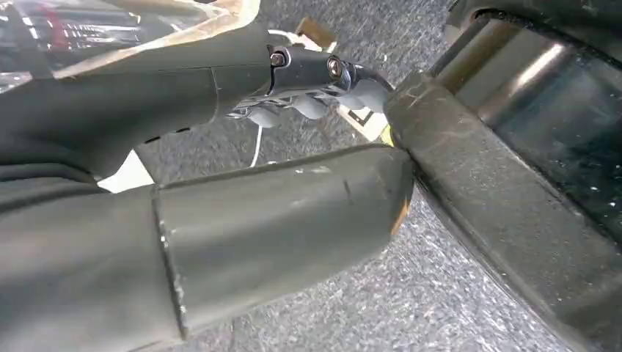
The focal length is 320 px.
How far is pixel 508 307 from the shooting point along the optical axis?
522 mm

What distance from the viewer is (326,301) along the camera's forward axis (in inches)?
28.27

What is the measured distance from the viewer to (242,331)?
88.8 centimetres

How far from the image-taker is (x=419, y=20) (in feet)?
1.894

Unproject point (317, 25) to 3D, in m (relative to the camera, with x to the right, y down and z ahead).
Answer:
(0.001, -0.341, 0.699)

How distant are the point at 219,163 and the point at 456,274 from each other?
0.657 meters

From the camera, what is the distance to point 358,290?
0.671 m

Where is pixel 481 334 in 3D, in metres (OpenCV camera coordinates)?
(0.289, 0.276, 0.547)

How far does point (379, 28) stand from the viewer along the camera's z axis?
621 millimetres

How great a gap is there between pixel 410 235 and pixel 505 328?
0.708 feet

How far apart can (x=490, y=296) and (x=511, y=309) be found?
0.117ft

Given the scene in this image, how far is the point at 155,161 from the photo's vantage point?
3.536 ft

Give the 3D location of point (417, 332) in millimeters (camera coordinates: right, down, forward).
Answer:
(196, 301, 608)

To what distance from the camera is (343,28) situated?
66.7cm

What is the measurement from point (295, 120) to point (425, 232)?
37.1cm

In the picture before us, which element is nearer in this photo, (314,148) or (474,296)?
(474,296)

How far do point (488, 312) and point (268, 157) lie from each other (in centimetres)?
56.0

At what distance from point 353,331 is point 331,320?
0.054 meters

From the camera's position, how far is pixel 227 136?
2.834 ft
